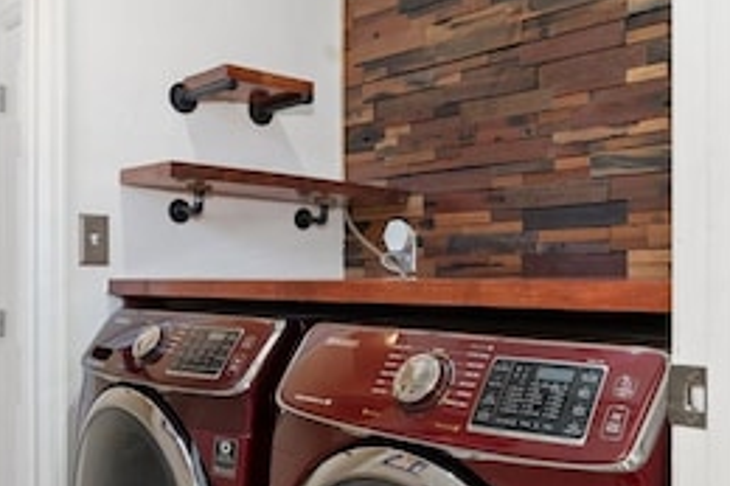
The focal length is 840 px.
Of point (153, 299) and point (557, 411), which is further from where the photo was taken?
point (153, 299)

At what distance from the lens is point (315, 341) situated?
53.2 inches

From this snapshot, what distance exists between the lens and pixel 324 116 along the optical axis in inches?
109

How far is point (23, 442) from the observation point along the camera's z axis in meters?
2.09

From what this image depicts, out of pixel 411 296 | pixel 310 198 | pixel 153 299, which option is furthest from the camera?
pixel 310 198

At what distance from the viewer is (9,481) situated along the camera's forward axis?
250 cm

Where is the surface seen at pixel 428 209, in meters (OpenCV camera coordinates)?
(0.19, -0.10, 2.51)

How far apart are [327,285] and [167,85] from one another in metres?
1.10

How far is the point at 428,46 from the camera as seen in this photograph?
252 centimetres

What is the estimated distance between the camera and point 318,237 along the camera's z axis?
8.88 feet

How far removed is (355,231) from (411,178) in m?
0.30

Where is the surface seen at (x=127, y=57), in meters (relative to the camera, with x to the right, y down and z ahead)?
(-0.62, -0.48, 2.26)

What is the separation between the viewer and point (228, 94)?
2408mm

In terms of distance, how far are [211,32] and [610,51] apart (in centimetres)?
112

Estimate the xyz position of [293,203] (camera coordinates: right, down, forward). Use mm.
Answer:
(-216, -117, 2621)

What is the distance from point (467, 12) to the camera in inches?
95.6

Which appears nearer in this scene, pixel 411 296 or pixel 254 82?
pixel 411 296

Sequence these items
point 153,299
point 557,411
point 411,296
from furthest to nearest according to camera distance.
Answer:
point 153,299 > point 411,296 > point 557,411

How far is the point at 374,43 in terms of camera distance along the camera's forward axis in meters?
2.70

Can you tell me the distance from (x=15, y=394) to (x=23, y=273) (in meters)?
0.54

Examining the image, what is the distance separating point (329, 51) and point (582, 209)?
108 cm

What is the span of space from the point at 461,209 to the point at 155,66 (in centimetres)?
93

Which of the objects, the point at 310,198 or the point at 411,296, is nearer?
the point at 411,296
